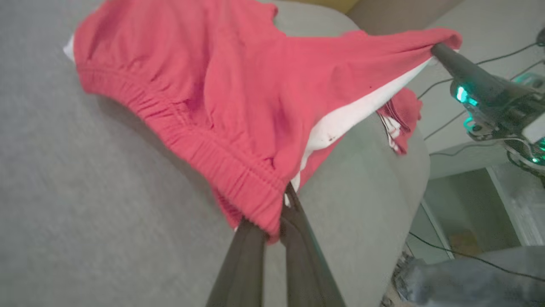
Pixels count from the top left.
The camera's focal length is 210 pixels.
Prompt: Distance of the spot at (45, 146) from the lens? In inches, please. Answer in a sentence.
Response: The spot at (45, 146) appears at a camera distance of 5.0 in.

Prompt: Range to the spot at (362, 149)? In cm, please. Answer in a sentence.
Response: The camera sees the spot at (362, 149) at a depth of 32.6 cm.

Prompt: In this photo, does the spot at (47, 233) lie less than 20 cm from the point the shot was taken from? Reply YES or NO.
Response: YES

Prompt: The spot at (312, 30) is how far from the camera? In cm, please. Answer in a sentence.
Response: In this image, the depth of the spot at (312, 30) is roughly 38.3 cm.

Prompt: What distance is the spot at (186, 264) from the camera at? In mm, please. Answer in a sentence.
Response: In camera coordinates, the spot at (186, 264) has a depth of 148 mm.

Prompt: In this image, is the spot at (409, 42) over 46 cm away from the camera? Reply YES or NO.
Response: NO

